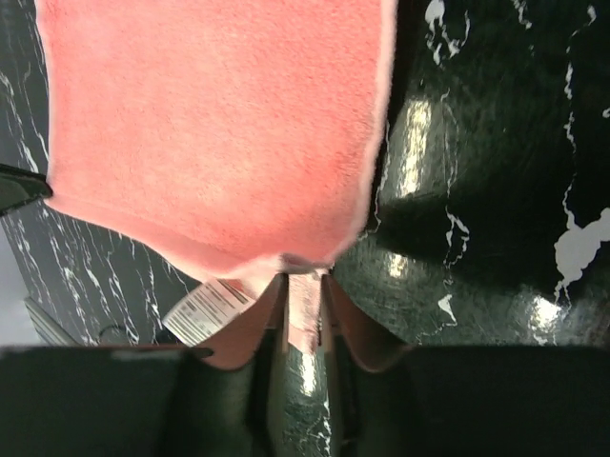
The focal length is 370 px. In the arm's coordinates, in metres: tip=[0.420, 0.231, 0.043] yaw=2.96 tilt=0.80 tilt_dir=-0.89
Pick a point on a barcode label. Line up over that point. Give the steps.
Barcode label: at (214, 304)
Going straight down, the gripper lands at: (339, 258)
Gap right in the image ≈ -0.071 m
Gap up in the image ≈ -0.043 m
Image right, in the arm's axes = (cos(yaw), sin(yaw)) = (cos(2.96), sin(2.96)) = (-0.984, 0.181)
Image up, in the arm's axes = (-sin(yaw), cos(yaw)) = (-0.181, -0.984)
Move = gap right × image right + gap up × image up = -0.071 × (-0.984, 0.181) + (-0.043) × (-0.181, -0.984) = (0.078, 0.029) m
Goal = tip + move = (0.420, 0.231) + (0.078, 0.029) = (0.498, 0.260) m
Distance to move = √(0.078² + 0.029²) = 0.083 m
Lined up before moving (within 0.02 m)? 0.083 ≥ 0.02, so no
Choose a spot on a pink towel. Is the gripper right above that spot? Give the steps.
Pink towel: at (219, 124)
Going straight down, the gripper lands at: (339, 258)
Gap right in the image ≈ -0.065 m
Gap up in the image ≈ 0.055 m
Image right, in the arm's axes = (cos(yaw), sin(yaw)) = (cos(2.96), sin(2.96)) = (-0.984, 0.181)
Image up, in the arm's axes = (-sin(yaw), cos(yaw)) = (-0.181, -0.984)
Move = gap right × image right + gap up × image up = -0.065 × (-0.984, 0.181) + 0.055 × (-0.181, -0.984) = (0.054, -0.066) m
Goal = tip + move = (0.420, 0.231) + (0.054, -0.066) = (0.474, 0.165) m
Distance to move = √(0.054² + (-0.066)²) = 0.085 m
Lined up (within 0.02 m)? 0.085 ≥ 0.02, so no
